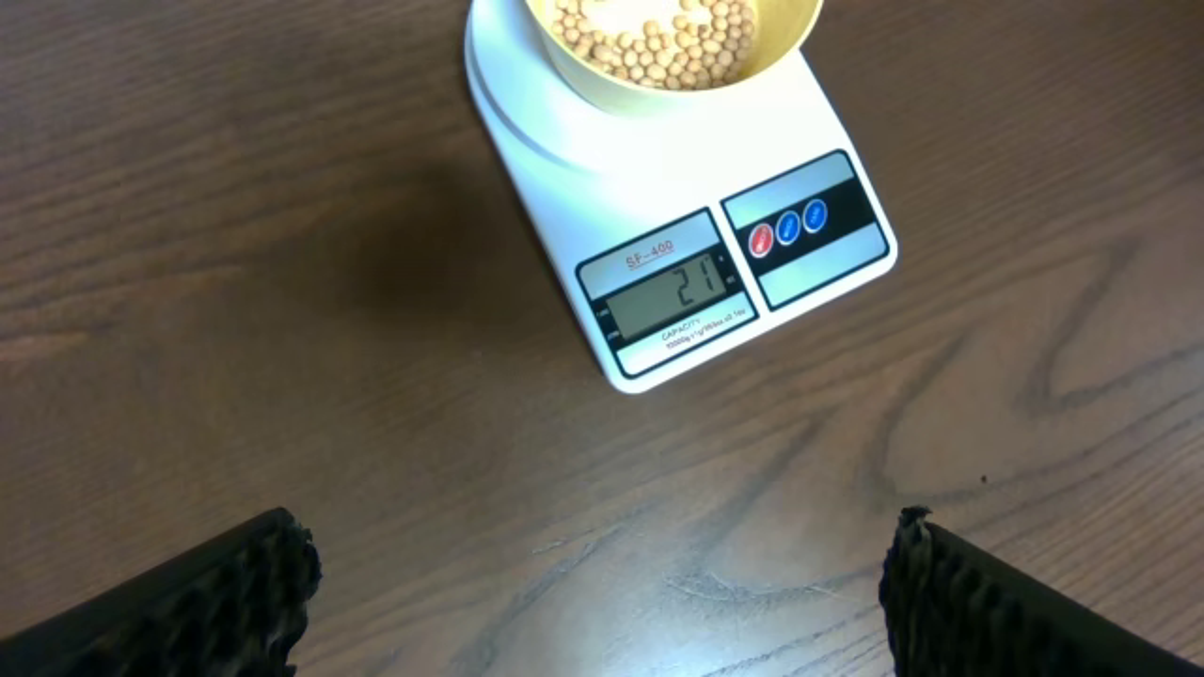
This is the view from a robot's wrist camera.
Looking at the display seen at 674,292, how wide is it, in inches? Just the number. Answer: 0.8
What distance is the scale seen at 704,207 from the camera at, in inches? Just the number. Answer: 10.8
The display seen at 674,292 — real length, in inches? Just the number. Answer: 1.9
